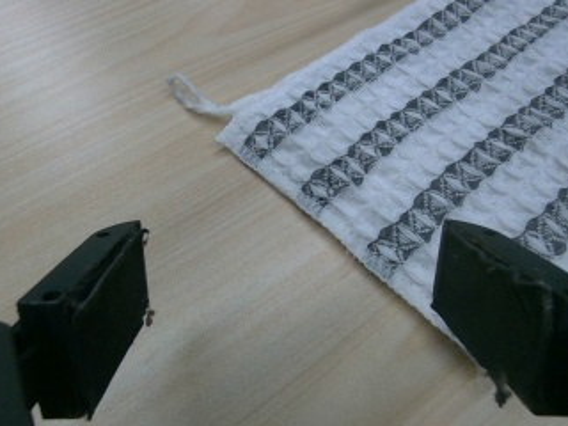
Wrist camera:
Point to the cloth, then give the depth in meters. Answer: <453, 134>, 0.159 m
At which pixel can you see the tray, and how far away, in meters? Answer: not in the image
